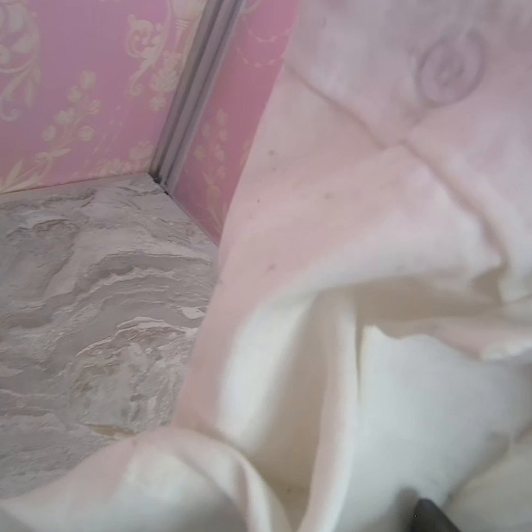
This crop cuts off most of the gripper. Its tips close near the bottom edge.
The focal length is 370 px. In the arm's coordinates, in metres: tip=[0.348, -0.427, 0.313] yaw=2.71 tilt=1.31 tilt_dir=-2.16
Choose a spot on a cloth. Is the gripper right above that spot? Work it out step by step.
Cloth: at (447, 217)
Spot straight below the gripper: below the picture
Error right in the picture ≈ -0.008 m
Error up in the picture ≈ 0.027 m
Picture right, in the arm's axes = (cos(yaw), sin(yaw)) = (cos(2.71), sin(2.71)) = (-0.908, 0.418)
Picture up, in the arm's axes = (-sin(yaw), cos(yaw)) = (-0.418, -0.908)
Move = error right · picture right + error up · picture up = -0.008 · (-0.908, 0.418) + 0.027 · (-0.418, -0.908) = (-0.004, -0.028) m
Goal = tip + move = (0.348, -0.427) + (-0.004, -0.028) = (0.344, -0.455) m
Length of the move = √((-0.004)² + (-0.028)²) = 0.028 m
Lined up (within 0.02 m)? 0.028 ≥ 0.02, so no
